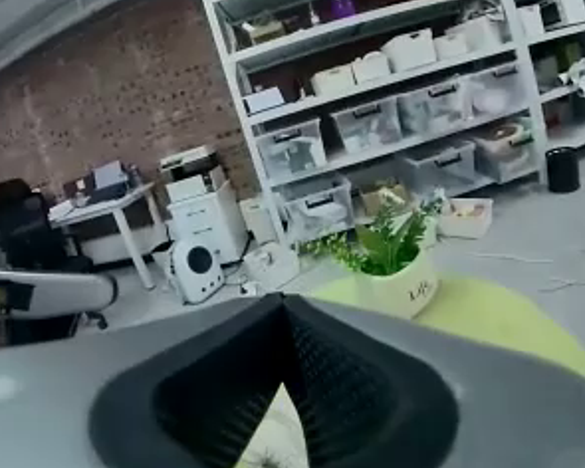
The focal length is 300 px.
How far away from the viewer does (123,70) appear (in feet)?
7.17

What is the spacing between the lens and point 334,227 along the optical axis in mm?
1930

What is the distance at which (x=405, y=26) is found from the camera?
75.16 inches

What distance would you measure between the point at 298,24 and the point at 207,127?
1.16 m

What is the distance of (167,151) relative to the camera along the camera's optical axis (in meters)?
2.47

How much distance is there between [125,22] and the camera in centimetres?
201.1

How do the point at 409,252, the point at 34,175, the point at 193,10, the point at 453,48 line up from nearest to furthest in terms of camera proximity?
the point at 409,252
the point at 453,48
the point at 193,10
the point at 34,175

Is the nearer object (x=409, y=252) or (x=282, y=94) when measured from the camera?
(x=409, y=252)

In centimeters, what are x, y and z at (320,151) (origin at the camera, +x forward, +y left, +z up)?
(174.4, -17.0, 48.6)

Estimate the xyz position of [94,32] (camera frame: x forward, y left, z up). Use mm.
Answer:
(2039, 1890, 1764)

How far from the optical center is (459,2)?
1515 mm

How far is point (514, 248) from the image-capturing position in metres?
1.42

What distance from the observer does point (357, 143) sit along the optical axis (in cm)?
182.1

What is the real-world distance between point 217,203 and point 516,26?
2.44 meters

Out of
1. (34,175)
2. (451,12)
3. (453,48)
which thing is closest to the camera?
(453,48)

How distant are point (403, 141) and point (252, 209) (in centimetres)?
119.2

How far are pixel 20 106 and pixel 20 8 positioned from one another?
3.394 ft

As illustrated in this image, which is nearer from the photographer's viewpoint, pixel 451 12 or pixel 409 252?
pixel 409 252

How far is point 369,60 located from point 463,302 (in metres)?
1.74

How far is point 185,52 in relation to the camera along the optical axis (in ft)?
6.98

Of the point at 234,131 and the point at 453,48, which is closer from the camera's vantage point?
the point at 453,48

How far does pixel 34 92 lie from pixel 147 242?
2005 mm

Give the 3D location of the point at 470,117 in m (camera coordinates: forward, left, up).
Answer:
(1.613, -1.125, 0.661)
